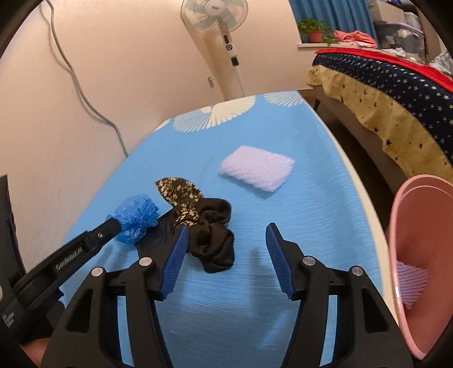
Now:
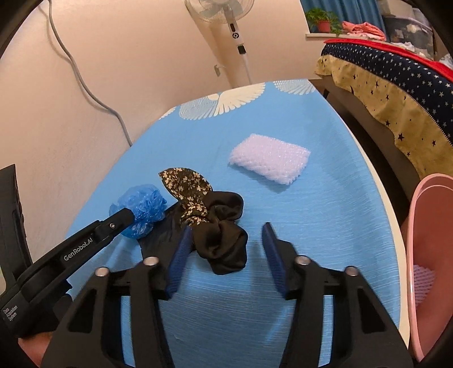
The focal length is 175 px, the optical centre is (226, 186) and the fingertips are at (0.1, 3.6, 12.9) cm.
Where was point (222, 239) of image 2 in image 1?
[211, 239]
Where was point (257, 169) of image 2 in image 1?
[244, 178]
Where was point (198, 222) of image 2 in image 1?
[190, 226]
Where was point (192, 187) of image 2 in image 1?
[185, 195]
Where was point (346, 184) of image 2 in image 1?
[328, 189]
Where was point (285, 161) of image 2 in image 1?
[270, 170]
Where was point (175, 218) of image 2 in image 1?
[170, 223]
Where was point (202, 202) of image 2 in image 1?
[194, 208]
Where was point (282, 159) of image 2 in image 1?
[267, 169]
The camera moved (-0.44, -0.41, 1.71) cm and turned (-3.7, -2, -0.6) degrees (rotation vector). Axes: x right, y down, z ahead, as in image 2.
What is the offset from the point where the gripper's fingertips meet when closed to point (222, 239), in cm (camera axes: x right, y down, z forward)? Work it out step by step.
Match in image 1: (211, 239)
Lens distortion: small
Corrected for the turn = (211, 239) rotated by (3.7, 2, 0.6) degrees = (217, 227)
Parallax in y = 227 − 239 = -12 px
Pixels from centre = 227 − 186 = 41 px
Depth = (focal length × move down − pixels from centre × move ahead) / parallax = (175 × (-0.41) − 41 × 1.71) / (-12) = (-71.75 − 70.11) / (-12) = -141.86 / (-12) = 11.8 cm
Right of the camera = (x − centre x) × depth / focal length = (222 − 226) × 11.8 / 175 = -0.3 cm
Down from the camera = (y − centre y) × depth / focal length = (239 − 186) × 11.8 / 175 = 3.6 cm
Offset = (right, down, depth) − fingertips = (-0.3, 3.6, 11.8) − (0.1, 3.6, 12.9) = (-0.4, 0.0, -1.1) cm
Would the fingertips close on that exact spot? yes
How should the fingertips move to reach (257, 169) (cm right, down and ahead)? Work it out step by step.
Match in image 1: (244, 178)
Lens distortion: small
Corrected for the turn = (244, 178) rotated by (3.7, 2, 0.6) degrees = (250, 167)
Parallax in x = 250 − 257 = -7 px, too small to triangulate
Depth ≈ 19.0 cm
Right of the camera = (x − centre x) × depth / focal length = (257 − 226) × 19.0 / 175 = 3.4 cm
Down from the camera = (y − centre y) × depth / focal length = (169 − 186) × 19.0 / 175 = -1.8 cm
Offset = (right, down, depth) − fingertips = (3.4, -1.8, 19.0) − (0.1, 3.6, 12.9) = (3.3, -5.4, 6.1) cm
Would the fingertips close on that exact spot? no
